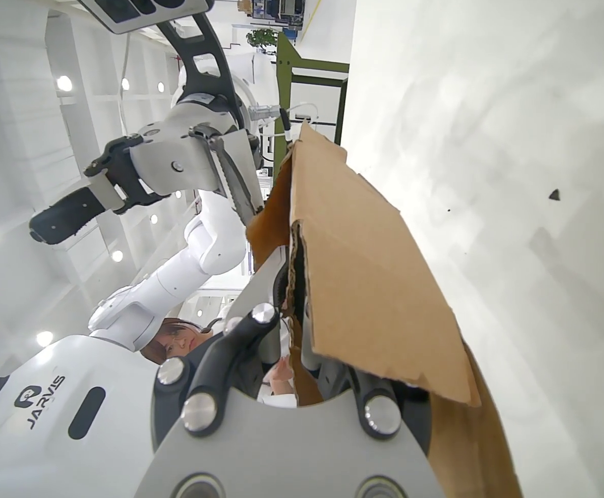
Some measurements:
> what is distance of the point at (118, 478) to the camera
0.9 feet.
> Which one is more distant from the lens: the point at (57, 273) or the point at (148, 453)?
The point at (57, 273).
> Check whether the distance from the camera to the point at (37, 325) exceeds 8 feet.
Yep.
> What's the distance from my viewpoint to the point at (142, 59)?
15.9 feet.
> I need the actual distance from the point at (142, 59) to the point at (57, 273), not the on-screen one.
15.4 feet.
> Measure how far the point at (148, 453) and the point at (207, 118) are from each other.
1.4 feet.
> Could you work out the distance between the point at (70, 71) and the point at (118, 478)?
18.6 feet.
